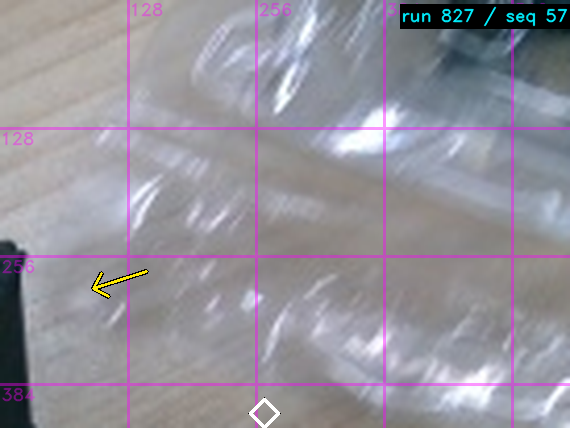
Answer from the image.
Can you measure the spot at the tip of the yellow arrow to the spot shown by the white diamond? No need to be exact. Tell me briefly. Roughly 3 cm.
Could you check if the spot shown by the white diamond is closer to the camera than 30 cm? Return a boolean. True
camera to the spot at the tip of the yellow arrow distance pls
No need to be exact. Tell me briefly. Roughly 13 cm.
